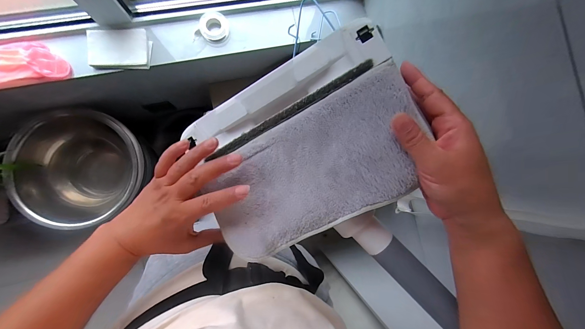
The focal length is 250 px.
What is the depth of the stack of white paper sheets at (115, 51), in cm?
60.4
